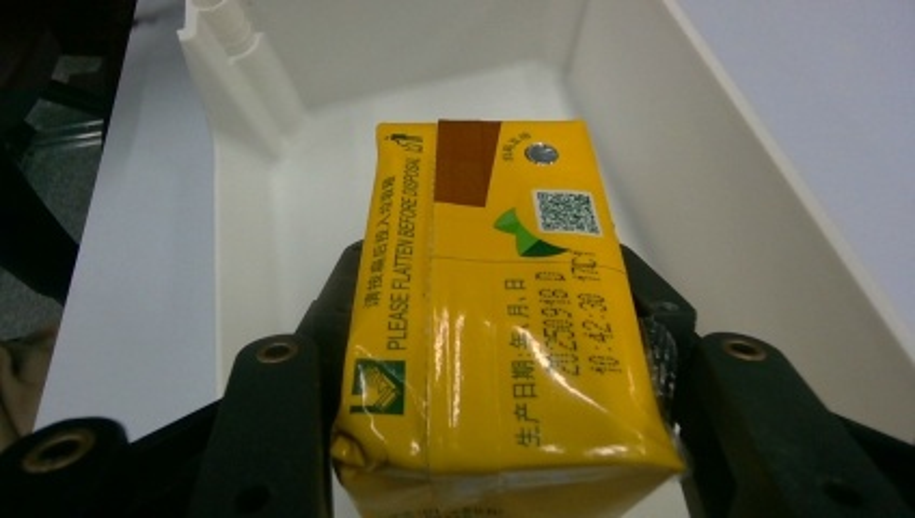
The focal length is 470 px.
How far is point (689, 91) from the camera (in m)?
0.175
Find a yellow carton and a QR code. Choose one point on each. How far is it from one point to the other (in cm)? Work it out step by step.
Yellow carton: pixel (499, 424), depth ≈ 6.3 cm
QR code: pixel (566, 214), depth ≈ 8.3 cm
Offset in the image plane ≈ 3.3 cm
Depth offset = 8.3 - 6.3 = 2.0 cm
Distance = √(offset in the image plane² + depth offset²) = √(3.3² + 2.0²) = 3.9 cm
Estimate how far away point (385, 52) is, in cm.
24.6
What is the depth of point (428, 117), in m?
0.262
